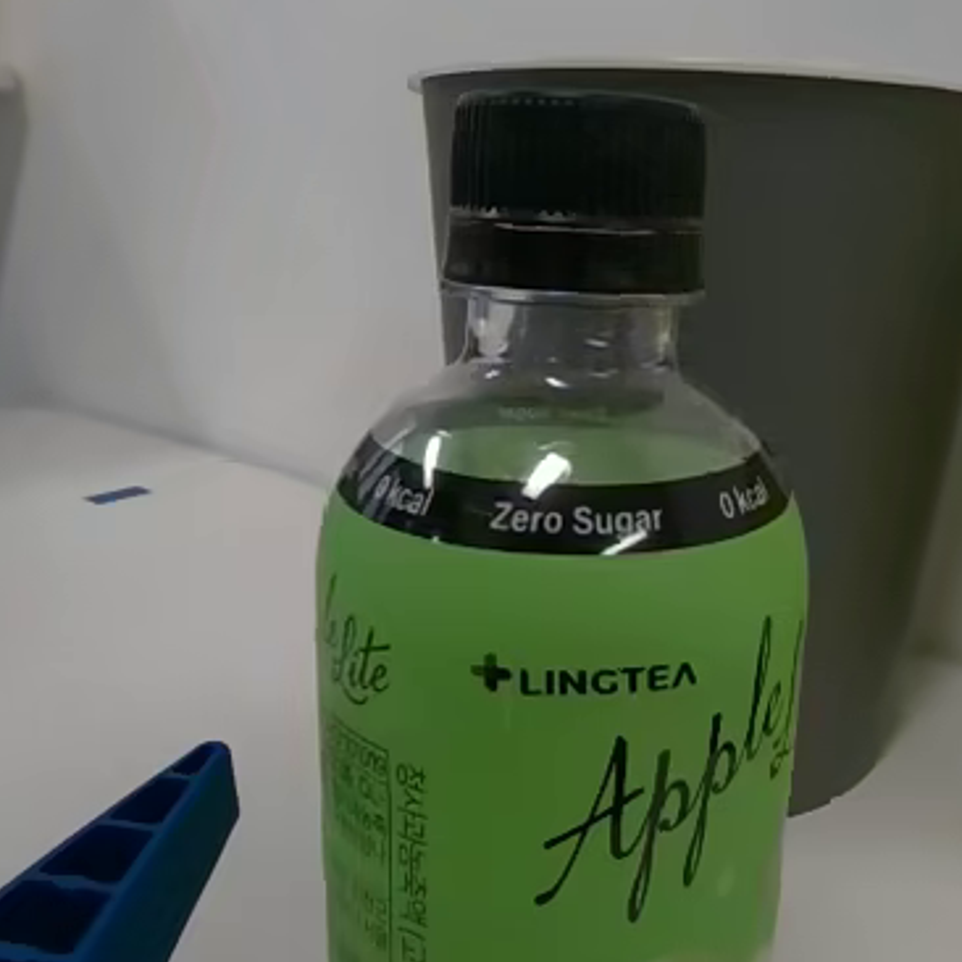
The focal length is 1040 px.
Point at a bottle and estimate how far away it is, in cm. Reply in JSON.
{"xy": [561, 637], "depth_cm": 10.5}
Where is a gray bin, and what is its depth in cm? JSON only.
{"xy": [850, 269], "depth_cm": 26.9}
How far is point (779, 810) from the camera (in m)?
0.128
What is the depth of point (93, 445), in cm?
74.4
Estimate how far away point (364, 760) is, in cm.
11.8
